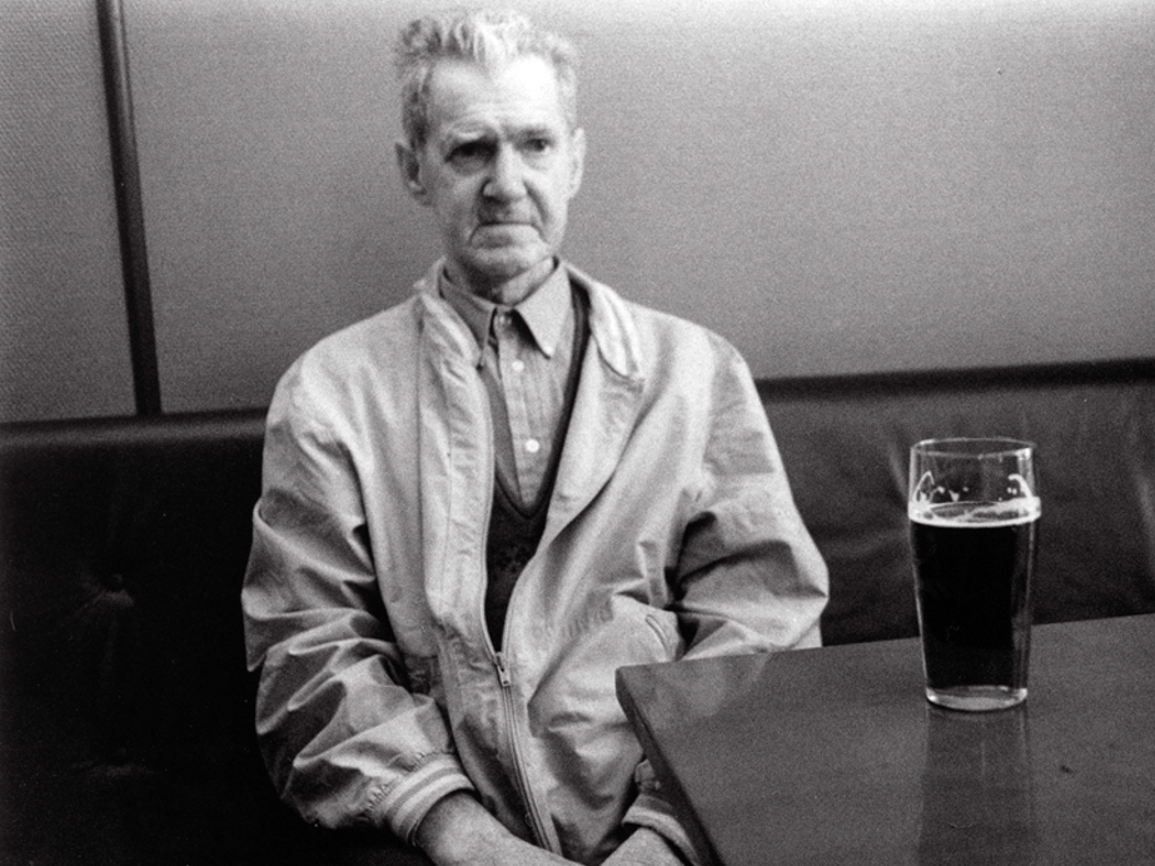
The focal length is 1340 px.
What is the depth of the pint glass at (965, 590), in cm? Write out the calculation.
Edges: (972, 437), (972, 711)
True size ~ 18.6 cm
Size in the image = 711 - 437 = 274 px
Depth = focal length * true size / size in the image = 1340 * 18.6 / 274 = 91.0 cm
